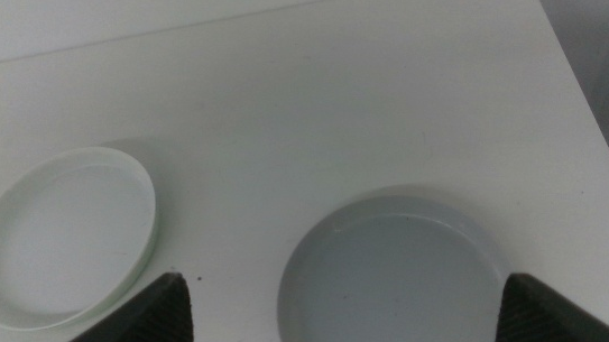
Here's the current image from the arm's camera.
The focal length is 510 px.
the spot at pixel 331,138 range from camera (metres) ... 0.514
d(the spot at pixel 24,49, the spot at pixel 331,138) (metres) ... 0.445
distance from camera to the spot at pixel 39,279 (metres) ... 0.478
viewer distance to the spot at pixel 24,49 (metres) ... 0.678
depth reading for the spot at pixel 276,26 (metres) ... 0.619
